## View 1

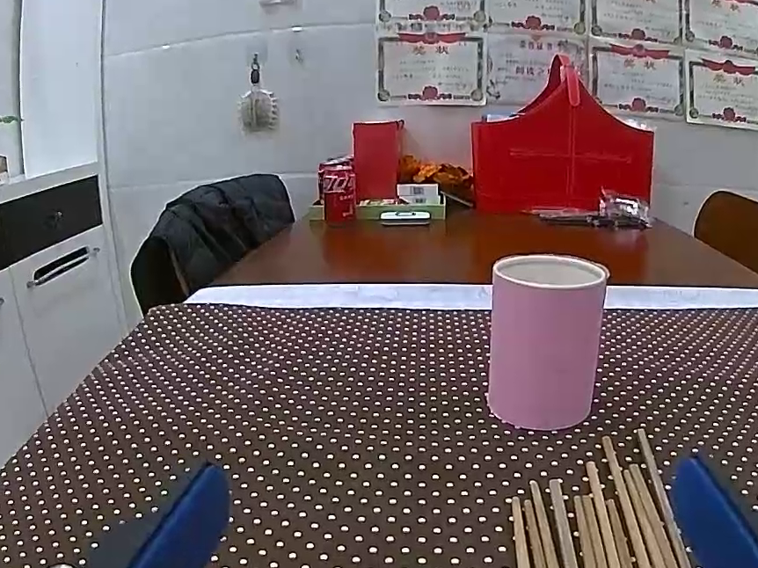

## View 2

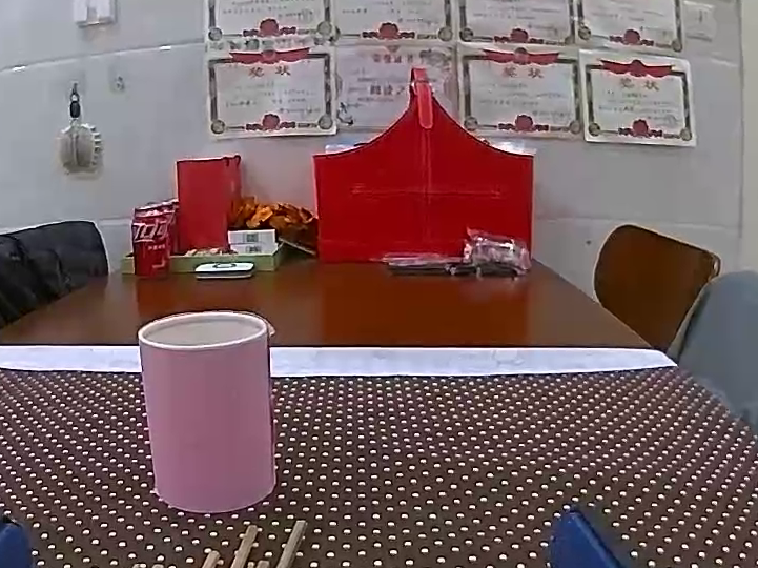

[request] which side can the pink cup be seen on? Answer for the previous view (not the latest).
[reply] right
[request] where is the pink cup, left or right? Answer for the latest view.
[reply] left
